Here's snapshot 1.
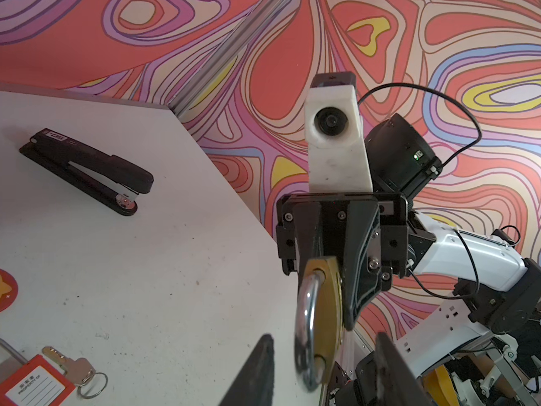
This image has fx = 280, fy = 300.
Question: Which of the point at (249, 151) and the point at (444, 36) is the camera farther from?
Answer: point at (249, 151)

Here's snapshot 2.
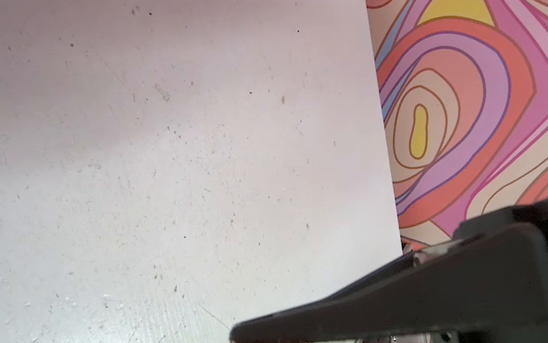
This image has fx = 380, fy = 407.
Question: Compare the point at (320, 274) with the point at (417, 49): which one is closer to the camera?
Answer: point at (320, 274)

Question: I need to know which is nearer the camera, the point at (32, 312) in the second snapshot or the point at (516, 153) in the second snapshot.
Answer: point at (32, 312) in the second snapshot

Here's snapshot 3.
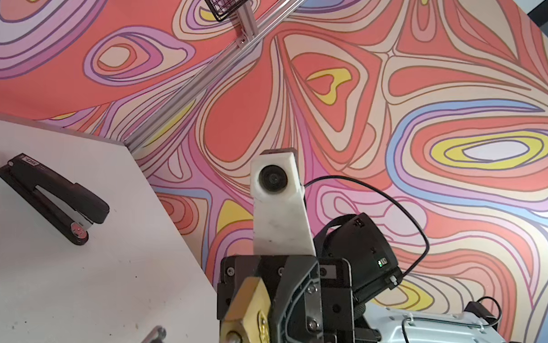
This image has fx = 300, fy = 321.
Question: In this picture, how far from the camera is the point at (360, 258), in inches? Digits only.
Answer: 11.6

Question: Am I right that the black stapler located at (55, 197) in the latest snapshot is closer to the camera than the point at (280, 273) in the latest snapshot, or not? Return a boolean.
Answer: false

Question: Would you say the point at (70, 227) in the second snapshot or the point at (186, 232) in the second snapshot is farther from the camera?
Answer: point at (186, 232) in the second snapshot

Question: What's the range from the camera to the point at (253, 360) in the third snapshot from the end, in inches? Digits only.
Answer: 3.3

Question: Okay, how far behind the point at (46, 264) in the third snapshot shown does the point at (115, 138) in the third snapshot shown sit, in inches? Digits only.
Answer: 16.5

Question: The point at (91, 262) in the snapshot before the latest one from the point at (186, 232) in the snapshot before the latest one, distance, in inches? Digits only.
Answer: 3.0

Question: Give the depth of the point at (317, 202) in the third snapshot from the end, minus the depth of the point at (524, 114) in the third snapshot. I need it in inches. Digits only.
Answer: -22.3

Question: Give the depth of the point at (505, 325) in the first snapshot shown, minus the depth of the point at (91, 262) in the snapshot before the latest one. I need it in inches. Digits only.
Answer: 5.2

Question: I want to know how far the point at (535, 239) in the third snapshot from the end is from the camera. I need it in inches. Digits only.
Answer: 25.0

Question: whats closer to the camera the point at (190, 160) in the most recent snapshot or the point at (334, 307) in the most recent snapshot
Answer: point at (334, 307) in the most recent snapshot

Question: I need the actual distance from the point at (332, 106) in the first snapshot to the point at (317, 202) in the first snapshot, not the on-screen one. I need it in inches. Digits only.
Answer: 2.5

